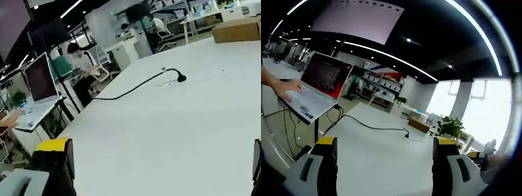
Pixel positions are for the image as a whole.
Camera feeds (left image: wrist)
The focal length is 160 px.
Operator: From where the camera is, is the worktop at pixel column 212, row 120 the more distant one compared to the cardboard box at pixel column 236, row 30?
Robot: nope
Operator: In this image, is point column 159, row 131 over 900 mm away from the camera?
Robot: nope
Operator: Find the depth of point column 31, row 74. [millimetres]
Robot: around 880 mm
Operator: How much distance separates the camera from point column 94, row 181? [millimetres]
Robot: around 358 mm
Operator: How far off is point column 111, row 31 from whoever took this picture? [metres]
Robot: around 6.395 m
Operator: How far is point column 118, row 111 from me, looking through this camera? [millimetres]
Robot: around 644 mm
